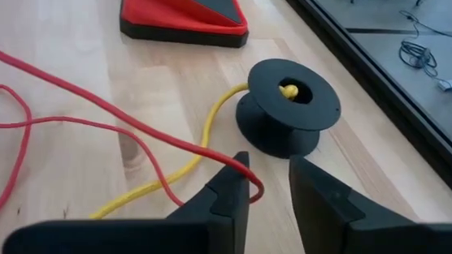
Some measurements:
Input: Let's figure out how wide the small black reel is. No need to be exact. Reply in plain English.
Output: Edge to edge, the small black reel spans 5 cm.
